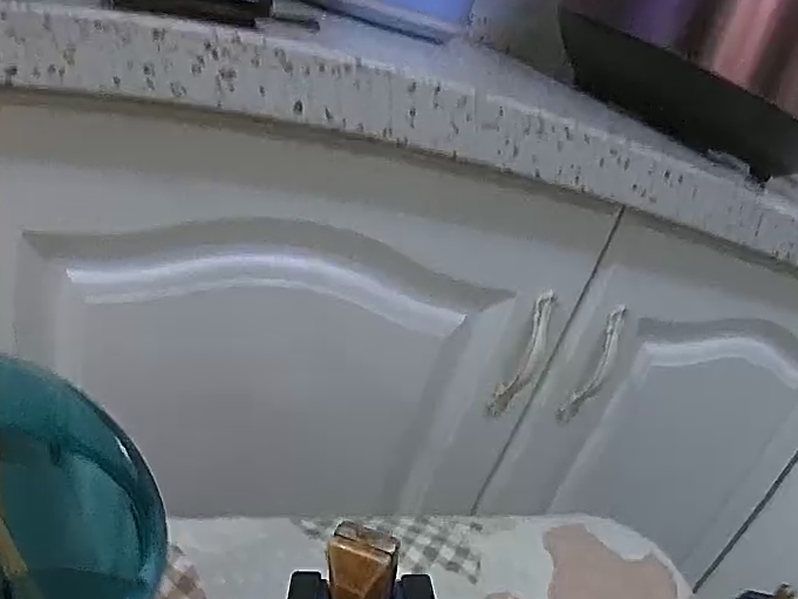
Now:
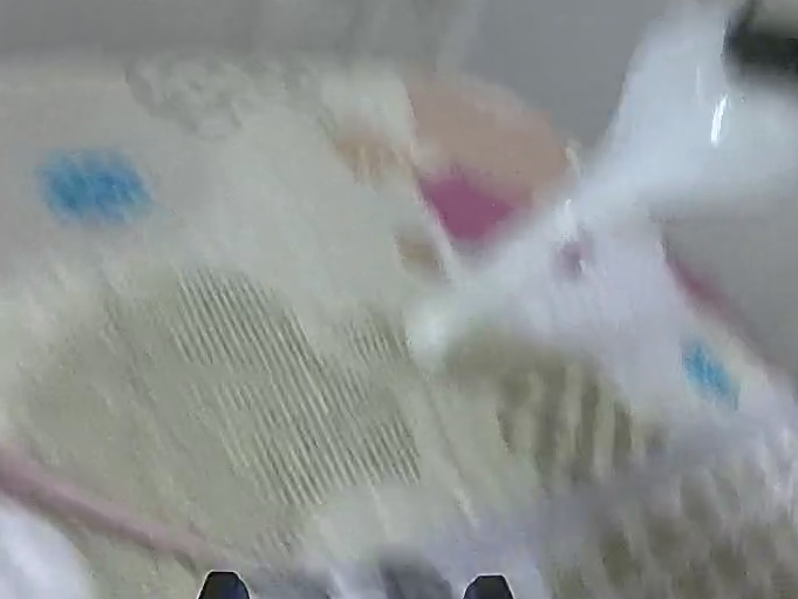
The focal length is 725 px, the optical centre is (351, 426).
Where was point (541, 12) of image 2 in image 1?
[669, 413]
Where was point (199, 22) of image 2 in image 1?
[374, 442]
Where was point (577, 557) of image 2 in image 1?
out of view
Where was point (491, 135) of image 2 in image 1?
[617, 583]
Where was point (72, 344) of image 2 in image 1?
out of view
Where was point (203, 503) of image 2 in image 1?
out of view
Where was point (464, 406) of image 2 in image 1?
out of view
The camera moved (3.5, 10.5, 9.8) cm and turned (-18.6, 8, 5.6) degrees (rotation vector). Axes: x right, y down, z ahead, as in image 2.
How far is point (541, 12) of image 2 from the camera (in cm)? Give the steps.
Match in image 1: (669, 413)
Lens distortion: too large to triangulate
Depth ≈ 52.0 cm
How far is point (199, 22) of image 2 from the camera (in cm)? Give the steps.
Match in image 1: (374, 442)
Lens distortion: too large to triangulate
Depth ≈ 41.4 cm
